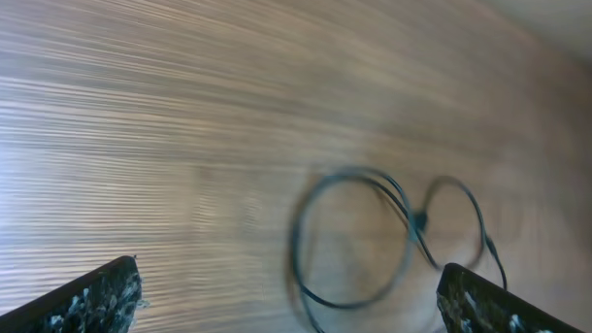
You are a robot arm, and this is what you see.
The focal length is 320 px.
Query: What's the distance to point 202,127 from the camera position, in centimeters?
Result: Approximately 22.2 centimeters.
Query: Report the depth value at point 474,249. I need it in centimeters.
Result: Its depth is about 36.5 centimeters.
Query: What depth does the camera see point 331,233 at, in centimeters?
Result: That's 26.6 centimeters.
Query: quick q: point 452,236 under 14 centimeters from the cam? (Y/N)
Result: N
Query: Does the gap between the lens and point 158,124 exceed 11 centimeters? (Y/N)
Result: Y
